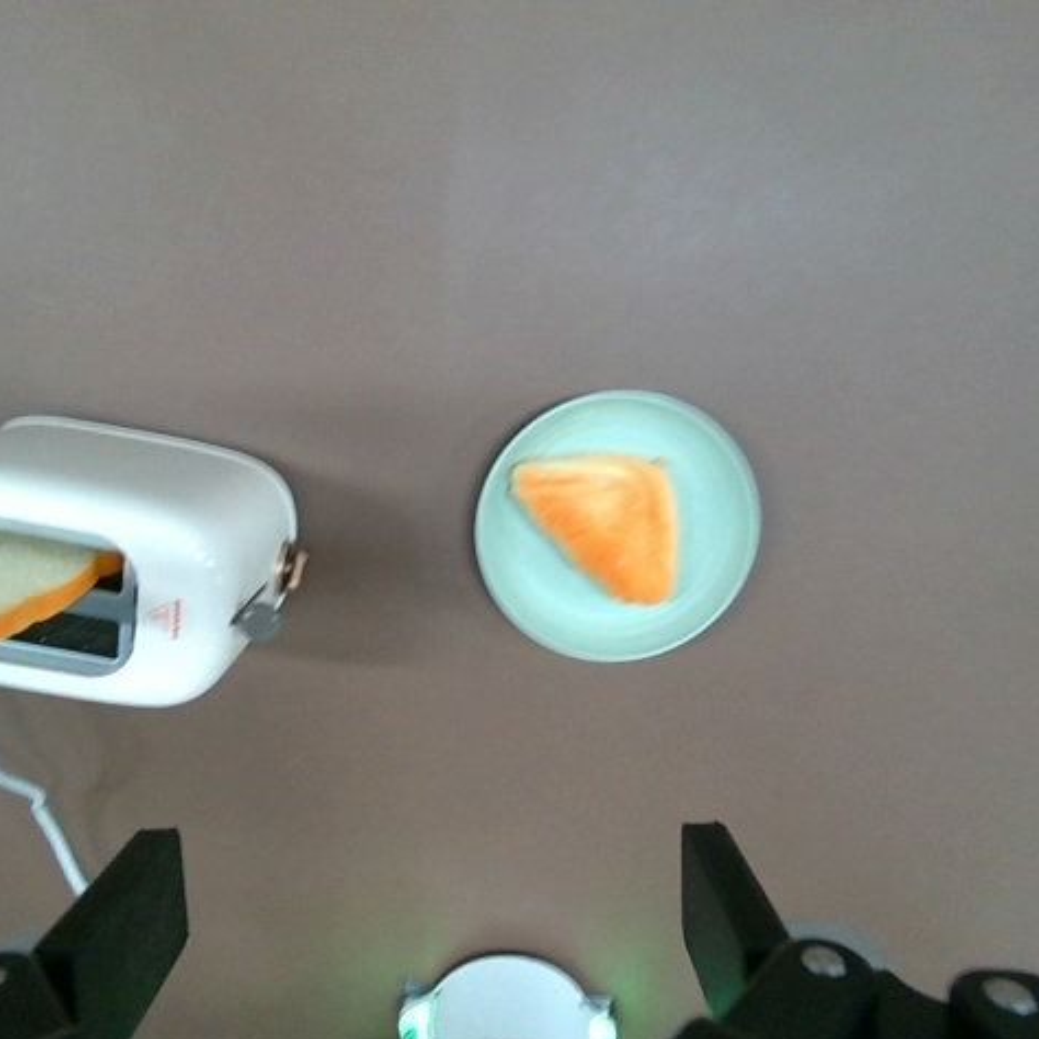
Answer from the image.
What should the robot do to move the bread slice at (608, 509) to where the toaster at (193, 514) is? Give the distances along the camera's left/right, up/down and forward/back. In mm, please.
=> left: 253, then down: 5, then back: 91
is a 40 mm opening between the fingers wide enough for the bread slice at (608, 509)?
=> No
